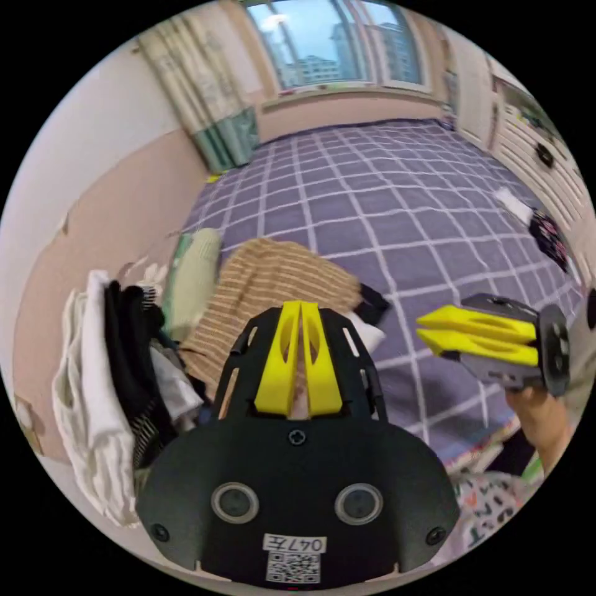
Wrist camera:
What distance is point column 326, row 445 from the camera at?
43 millimeters

